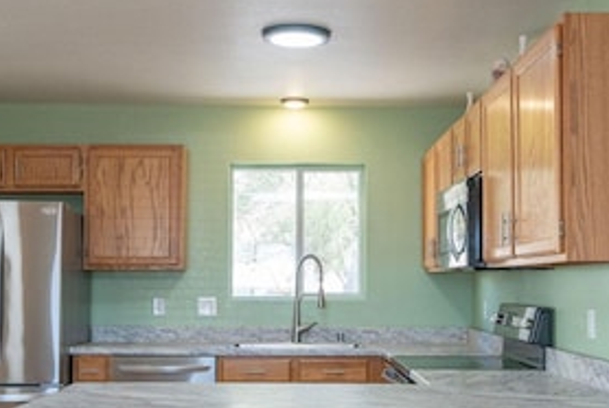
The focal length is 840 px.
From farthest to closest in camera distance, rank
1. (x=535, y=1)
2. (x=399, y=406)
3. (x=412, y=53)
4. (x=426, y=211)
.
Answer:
1. (x=426, y=211)
2. (x=412, y=53)
3. (x=535, y=1)
4. (x=399, y=406)

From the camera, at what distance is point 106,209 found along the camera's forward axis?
17.1 feet

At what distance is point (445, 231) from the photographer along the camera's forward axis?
14.5ft

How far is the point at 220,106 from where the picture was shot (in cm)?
547

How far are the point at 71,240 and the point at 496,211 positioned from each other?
268 cm

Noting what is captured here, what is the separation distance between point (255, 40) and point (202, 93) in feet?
3.84

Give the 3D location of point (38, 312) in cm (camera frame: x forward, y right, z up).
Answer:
(472, -150, -61)

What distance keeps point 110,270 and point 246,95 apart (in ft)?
4.62

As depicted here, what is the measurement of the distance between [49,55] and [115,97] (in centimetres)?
96

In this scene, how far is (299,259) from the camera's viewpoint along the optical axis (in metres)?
5.53

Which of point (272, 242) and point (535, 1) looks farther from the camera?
point (272, 242)

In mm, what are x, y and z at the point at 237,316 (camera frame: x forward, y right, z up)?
(5431, -433, -737)

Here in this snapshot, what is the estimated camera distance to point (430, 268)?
5070 mm

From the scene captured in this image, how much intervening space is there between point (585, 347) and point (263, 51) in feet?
6.87

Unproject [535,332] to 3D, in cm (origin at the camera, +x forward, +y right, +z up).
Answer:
(357, 99, -55)

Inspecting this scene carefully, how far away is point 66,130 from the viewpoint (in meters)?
5.46

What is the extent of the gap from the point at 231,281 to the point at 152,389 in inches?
110

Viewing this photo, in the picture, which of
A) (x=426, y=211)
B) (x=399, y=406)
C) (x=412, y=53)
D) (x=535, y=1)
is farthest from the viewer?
(x=426, y=211)

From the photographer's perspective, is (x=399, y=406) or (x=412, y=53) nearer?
(x=399, y=406)

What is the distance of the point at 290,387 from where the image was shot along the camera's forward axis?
2.85 m

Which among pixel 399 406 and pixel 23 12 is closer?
pixel 399 406

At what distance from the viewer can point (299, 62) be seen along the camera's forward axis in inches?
173

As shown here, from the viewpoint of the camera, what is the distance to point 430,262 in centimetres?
503
